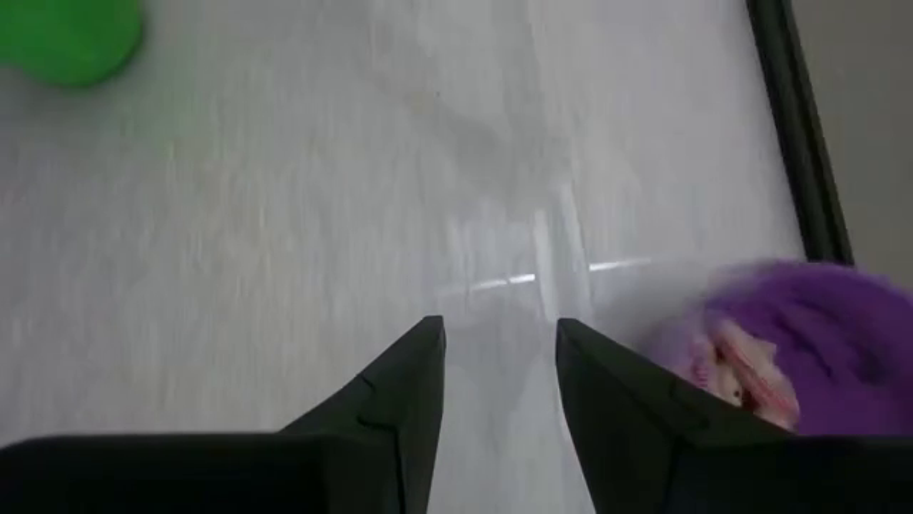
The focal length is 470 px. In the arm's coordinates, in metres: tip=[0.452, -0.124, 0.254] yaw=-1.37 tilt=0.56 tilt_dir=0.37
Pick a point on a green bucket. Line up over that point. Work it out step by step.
Green bucket: at (67, 37)
Where the gripper would land: (508, 346)
Error right in the picture ≈ -0.334 m
Error up in the picture ≈ 0.232 m
Picture right, in the arm's axes = (cos(yaw), sin(yaw)) = (cos(-1.37), sin(-1.37)) = (0.199, -0.980)
Picture up, in the arm's axes = (-sin(yaw), cos(yaw)) = (0.980, 0.199)
Move = error right × picture right + error up × picture up = -0.334 × (0.199, -0.980) + 0.232 × (0.980, 0.199) = (0.161, 0.373) m
Goal = tip + move = (0.452, -0.124) + (0.161, 0.373) = (0.613, 0.249) m
Length of the move = √(0.161² + 0.373²) = 0.406 m
Lined up to begin with (within 0.02 m)? 0.406 ≥ 0.02, so no
